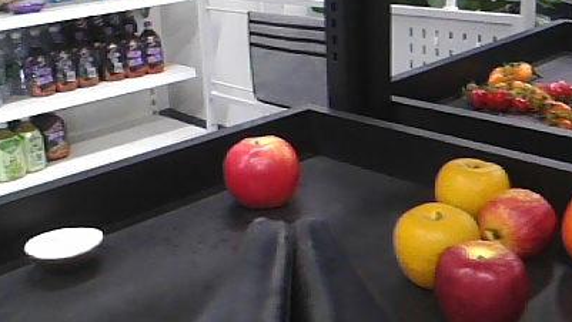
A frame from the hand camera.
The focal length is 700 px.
In image pixels, stepping by dx = x of the lone apple minus x of the packed fruit at 507,224 moves you which way, left or right?
Left.
Should a gripper that must stay clear of the lone apple avoid moving right from the packed fruit at 507,224, as seen by the camera?
No.
